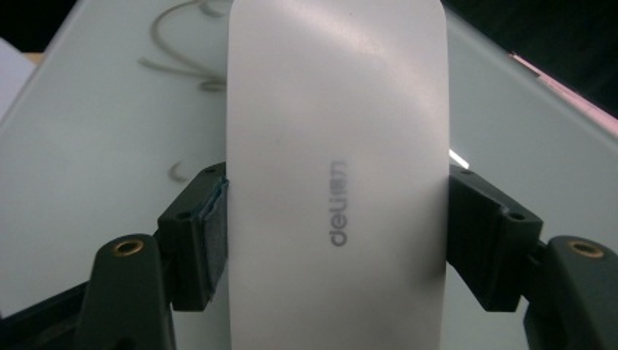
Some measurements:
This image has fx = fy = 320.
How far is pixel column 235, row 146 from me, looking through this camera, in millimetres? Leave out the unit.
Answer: 88
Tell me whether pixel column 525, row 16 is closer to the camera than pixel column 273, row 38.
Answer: no
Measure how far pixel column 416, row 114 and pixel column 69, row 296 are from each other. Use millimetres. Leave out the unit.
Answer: 91
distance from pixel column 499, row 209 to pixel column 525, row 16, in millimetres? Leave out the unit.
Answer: 2022
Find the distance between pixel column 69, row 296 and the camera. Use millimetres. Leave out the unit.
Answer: 61
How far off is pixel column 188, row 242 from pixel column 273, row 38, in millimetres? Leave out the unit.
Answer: 59
